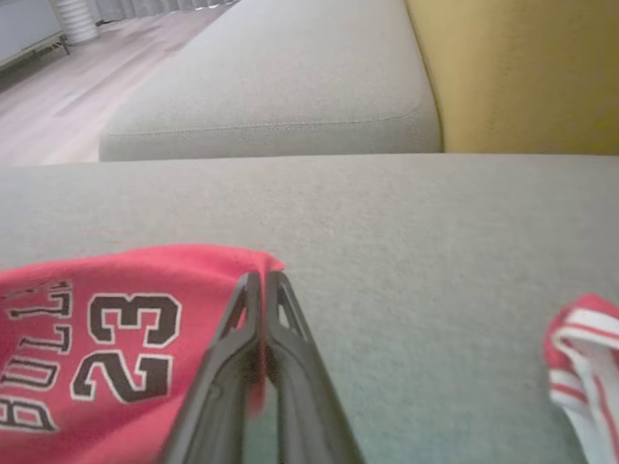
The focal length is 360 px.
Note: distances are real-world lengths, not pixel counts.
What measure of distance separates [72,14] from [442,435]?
12.139 feet

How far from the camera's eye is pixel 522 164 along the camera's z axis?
339 mm

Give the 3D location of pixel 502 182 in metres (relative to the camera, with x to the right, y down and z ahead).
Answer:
(0.153, -0.039, 0.312)

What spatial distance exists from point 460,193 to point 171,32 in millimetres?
3058

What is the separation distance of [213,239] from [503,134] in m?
0.367

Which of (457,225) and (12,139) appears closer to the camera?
(457,225)

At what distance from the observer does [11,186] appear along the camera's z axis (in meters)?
0.381

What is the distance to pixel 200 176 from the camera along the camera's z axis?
0.355 meters

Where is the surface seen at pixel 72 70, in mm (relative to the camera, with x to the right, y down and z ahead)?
(-1572, -1083, 2224)

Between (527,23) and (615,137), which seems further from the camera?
(615,137)

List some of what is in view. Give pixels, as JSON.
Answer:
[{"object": "garment", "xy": [11, 357]}]

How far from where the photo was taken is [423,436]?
0.524 feet

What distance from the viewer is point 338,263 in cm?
23.8

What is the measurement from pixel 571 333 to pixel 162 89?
65.9 centimetres

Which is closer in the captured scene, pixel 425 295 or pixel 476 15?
pixel 425 295

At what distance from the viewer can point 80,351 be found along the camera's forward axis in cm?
13.4

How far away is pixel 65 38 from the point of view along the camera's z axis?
261.7cm

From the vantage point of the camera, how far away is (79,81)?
2.022 meters
